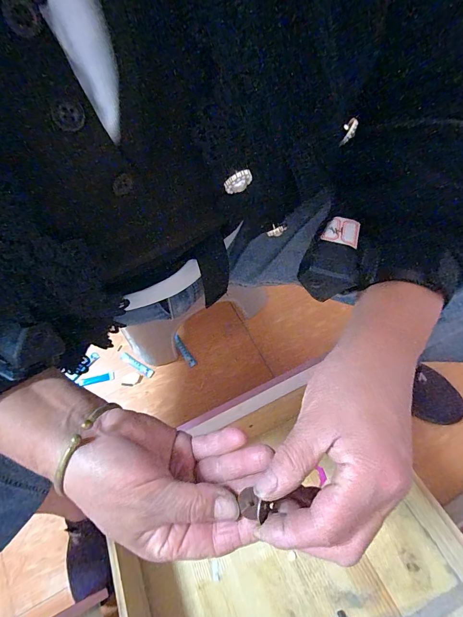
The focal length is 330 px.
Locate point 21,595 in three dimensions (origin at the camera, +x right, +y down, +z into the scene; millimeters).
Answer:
(-351, 482, 559)

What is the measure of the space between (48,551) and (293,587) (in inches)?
16.51

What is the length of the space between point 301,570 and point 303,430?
43.8cm

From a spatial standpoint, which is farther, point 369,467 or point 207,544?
point 207,544

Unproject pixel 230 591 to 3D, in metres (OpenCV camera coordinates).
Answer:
(-0.001, 0.408, 0.480)

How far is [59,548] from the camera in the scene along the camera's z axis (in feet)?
1.922

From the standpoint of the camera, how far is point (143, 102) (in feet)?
1.042

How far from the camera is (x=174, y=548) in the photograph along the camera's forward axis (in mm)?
193

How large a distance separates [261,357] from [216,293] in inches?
13.86

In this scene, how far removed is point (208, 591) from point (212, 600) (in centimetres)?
1.2

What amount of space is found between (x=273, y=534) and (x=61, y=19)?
0.242m

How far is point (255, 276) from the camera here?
40.4 centimetres

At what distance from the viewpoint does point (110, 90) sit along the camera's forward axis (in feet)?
0.438

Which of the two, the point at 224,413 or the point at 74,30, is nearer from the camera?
the point at 74,30

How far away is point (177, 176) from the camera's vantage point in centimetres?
34.7

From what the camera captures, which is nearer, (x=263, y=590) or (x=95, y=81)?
(x=95, y=81)

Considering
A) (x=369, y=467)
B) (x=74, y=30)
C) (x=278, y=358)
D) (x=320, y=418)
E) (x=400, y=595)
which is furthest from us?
(x=278, y=358)

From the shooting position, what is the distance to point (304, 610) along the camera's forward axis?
1.489ft

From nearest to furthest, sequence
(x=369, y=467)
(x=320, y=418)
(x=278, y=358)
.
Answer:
(x=369, y=467)
(x=320, y=418)
(x=278, y=358)

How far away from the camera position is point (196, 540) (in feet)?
0.634

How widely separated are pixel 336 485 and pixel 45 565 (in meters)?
0.656

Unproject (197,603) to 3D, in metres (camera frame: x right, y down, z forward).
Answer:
(-0.048, 0.422, 0.476)

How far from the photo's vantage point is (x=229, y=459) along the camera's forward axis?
217 mm
